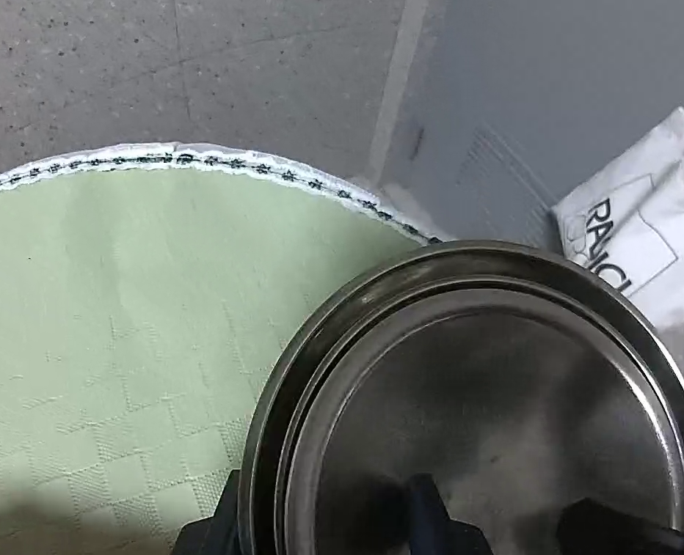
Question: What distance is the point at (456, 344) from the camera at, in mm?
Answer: 129 millimeters

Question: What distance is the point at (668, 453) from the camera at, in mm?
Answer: 133 millimeters

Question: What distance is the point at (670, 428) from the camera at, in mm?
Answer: 135 millimeters

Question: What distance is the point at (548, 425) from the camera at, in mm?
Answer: 132 millimeters

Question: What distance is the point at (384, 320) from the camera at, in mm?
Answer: 123 millimeters

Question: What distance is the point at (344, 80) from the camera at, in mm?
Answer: 892 millimeters

